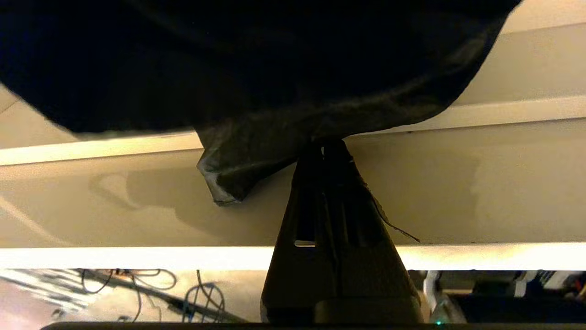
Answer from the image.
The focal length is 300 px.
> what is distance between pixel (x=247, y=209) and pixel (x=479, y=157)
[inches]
3.9 inches
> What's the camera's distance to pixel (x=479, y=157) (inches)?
4.8 inches
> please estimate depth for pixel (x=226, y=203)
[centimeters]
13.2 centimeters
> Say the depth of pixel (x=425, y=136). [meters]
0.136 meters
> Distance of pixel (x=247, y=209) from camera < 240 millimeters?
yes
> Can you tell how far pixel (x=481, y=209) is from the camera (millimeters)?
114 millimeters
